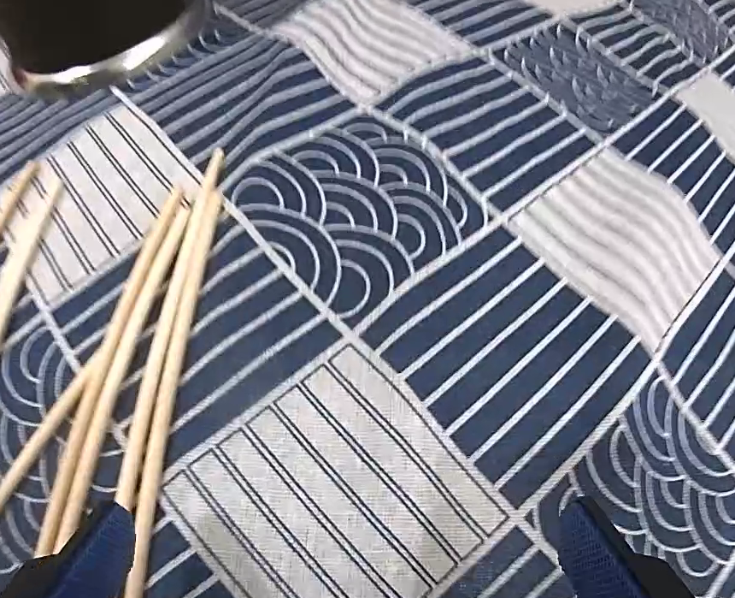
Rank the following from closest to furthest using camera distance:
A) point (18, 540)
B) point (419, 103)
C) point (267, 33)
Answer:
point (18, 540), point (419, 103), point (267, 33)

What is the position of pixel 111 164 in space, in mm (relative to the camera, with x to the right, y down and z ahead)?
(-102, -57, 191)

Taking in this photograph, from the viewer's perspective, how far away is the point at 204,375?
0.153m

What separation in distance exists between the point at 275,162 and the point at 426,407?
4.18 inches

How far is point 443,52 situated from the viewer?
0.233 metres

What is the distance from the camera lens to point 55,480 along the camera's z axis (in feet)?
0.440

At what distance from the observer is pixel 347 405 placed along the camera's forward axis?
15.2 cm

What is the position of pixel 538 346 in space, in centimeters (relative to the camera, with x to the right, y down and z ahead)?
(5.5, 1.4, 16.4)

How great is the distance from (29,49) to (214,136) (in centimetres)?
11.3

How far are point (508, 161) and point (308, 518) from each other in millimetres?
152

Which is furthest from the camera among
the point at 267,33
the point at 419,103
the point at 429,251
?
the point at 267,33

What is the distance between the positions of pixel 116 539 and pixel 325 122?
0.553 ft

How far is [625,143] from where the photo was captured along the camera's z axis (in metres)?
0.214

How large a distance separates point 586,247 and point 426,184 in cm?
6.4

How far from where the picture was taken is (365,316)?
16.6cm

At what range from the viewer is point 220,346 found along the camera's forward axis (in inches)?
6.21

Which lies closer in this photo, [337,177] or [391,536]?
[391,536]

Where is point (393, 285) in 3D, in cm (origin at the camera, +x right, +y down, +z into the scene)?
(0.8, -0.4, 17.0)

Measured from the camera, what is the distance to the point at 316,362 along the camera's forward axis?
15.7 centimetres

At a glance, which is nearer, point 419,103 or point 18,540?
point 18,540

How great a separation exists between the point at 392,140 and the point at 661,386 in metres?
0.135

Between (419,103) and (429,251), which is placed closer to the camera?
(429,251)

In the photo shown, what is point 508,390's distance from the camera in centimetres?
15.7
